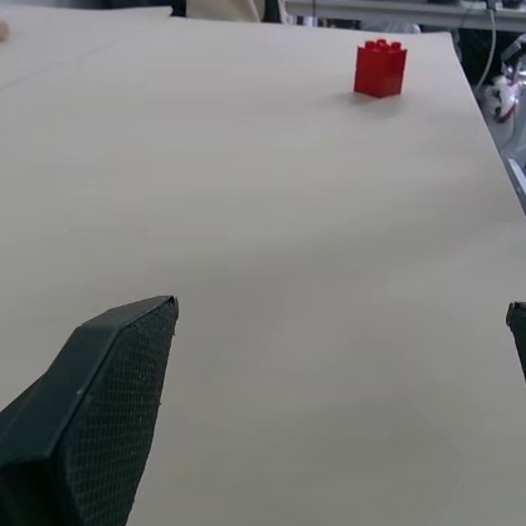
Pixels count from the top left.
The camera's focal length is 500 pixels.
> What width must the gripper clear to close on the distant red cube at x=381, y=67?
approximately 1.8 in
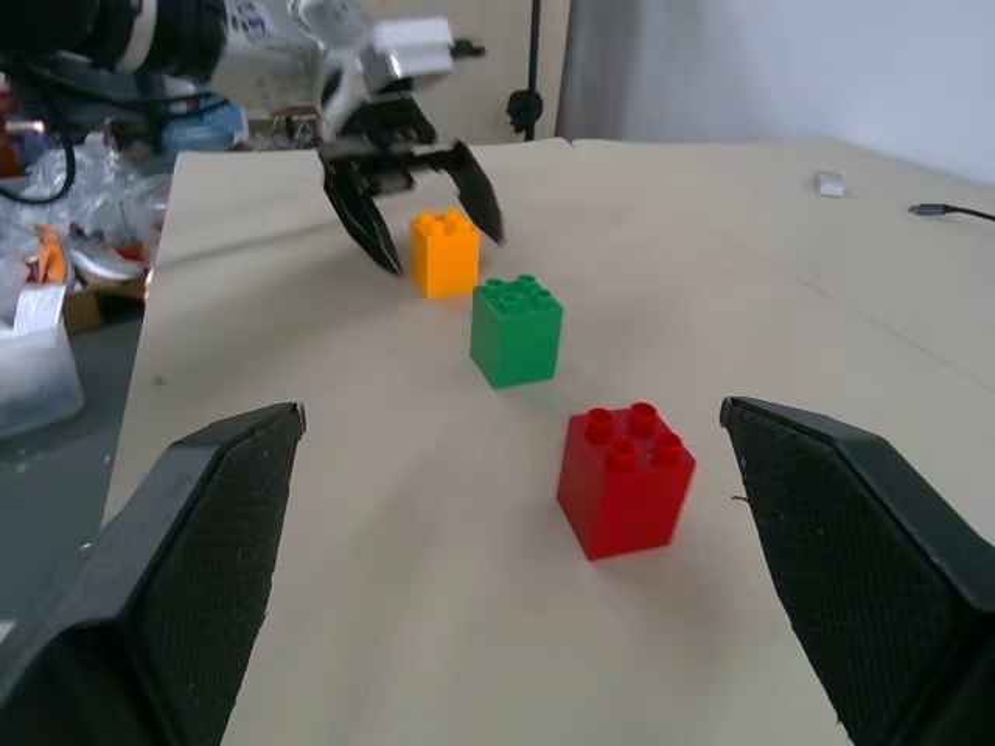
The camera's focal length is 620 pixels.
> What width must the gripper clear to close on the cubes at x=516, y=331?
approximately 1.6 in
